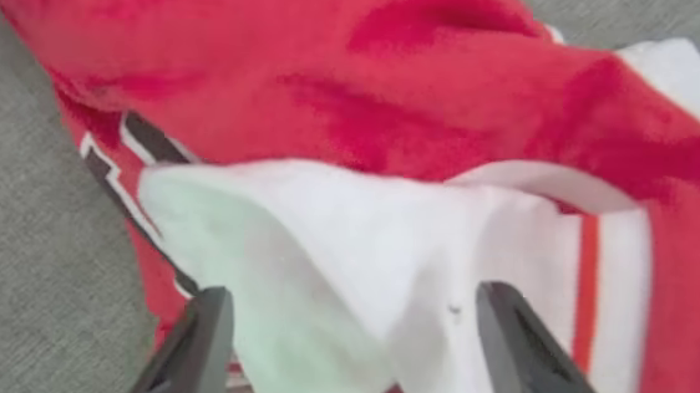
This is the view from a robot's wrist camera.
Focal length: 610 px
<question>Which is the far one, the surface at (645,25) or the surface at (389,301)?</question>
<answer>The farther one is the surface at (645,25).</answer>
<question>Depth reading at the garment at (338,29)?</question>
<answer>10.7cm.</answer>
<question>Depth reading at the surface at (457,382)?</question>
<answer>The surface at (457,382) sits about 11.0cm away.</answer>
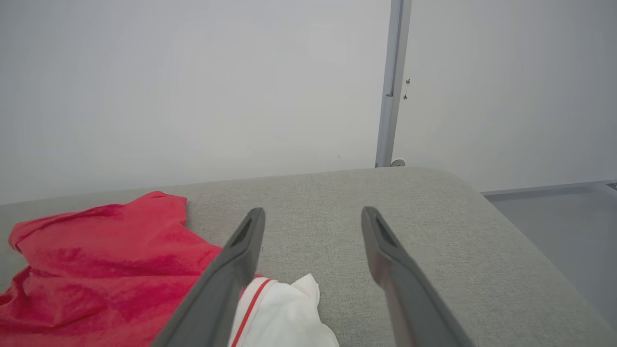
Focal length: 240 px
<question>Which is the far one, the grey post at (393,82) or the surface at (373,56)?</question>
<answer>The farther one is the grey post at (393,82).</answer>
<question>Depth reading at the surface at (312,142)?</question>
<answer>61.7cm.</answer>
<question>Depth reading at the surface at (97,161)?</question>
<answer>The surface at (97,161) sits about 58.3cm away.</answer>
